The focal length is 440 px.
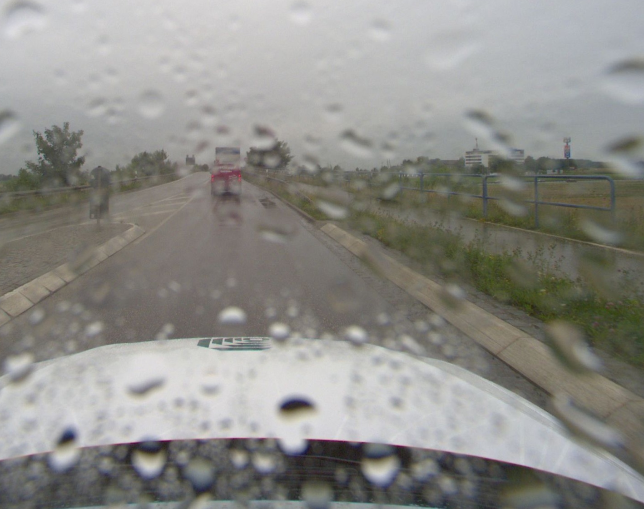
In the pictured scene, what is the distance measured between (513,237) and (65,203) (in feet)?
61.8

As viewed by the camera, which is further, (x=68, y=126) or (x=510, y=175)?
(x=68, y=126)

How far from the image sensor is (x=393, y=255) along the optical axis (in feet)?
25.0

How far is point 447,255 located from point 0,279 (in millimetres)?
6069

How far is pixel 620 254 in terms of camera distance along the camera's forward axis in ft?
28.7

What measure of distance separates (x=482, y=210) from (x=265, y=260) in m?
7.82

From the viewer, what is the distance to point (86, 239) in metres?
8.53

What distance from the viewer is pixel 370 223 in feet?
33.1

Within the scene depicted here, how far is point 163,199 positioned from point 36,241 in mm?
15630

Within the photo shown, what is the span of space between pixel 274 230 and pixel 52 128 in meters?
25.9

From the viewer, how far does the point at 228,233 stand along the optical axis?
82.7 ft

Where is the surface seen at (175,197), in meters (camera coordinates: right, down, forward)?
(-8.47, -3.11, 24.41)

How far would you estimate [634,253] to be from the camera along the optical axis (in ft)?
27.3

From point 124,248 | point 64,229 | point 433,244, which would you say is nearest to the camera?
point 433,244

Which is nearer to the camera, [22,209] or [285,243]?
[285,243]

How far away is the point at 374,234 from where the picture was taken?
9688 mm

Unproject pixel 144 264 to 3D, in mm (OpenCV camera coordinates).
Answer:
(-3046, 206, 7317)

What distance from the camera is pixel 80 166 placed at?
1096 inches

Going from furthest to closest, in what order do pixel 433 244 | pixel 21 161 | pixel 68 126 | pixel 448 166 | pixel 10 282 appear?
pixel 448 166
pixel 68 126
pixel 21 161
pixel 433 244
pixel 10 282

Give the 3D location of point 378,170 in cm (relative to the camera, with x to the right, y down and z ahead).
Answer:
(233, -358, 1963)

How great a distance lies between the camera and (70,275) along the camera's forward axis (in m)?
6.03

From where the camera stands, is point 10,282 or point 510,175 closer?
point 10,282

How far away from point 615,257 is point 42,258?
28.8 feet
